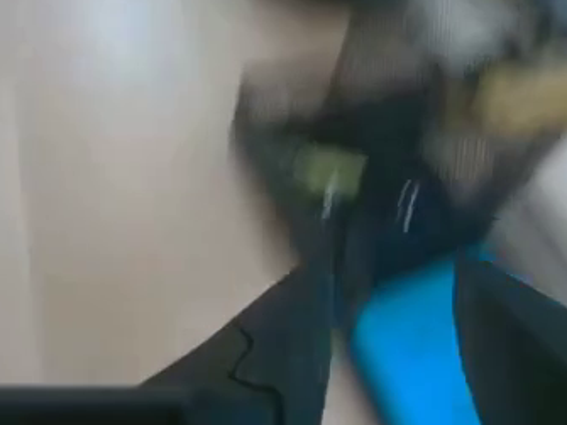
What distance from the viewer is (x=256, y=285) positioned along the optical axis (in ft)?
0.806

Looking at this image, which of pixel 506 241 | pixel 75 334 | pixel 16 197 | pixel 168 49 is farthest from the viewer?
pixel 168 49

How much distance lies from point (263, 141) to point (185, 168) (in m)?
0.044

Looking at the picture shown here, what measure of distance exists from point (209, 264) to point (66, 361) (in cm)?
6.6

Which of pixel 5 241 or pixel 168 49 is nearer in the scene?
pixel 5 241

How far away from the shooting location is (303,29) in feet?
1.154

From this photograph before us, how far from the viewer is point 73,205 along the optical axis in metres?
0.248

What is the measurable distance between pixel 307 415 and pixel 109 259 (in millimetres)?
177

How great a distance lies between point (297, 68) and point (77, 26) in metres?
0.123

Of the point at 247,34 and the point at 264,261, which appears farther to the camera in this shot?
the point at 247,34

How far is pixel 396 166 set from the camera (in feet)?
0.830

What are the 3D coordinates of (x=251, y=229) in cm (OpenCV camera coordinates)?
(-1.4, 0.8, 26.1)

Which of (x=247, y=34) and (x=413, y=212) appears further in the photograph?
(x=247, y=34)

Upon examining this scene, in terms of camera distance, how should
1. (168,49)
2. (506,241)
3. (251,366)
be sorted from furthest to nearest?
(168,49) → (506,241) → (251,366)

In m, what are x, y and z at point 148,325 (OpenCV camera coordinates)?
(-0.053, 0.045, 0.226)

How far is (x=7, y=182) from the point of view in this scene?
9.73 inches

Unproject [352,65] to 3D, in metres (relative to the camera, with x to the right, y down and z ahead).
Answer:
(0.035, -0.074, 0.272)

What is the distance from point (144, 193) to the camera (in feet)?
0.849

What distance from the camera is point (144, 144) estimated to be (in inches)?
10.78

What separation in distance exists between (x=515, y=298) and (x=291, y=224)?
173mm

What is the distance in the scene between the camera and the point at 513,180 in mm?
233

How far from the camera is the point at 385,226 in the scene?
230 mm

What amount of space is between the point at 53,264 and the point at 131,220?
0.036m
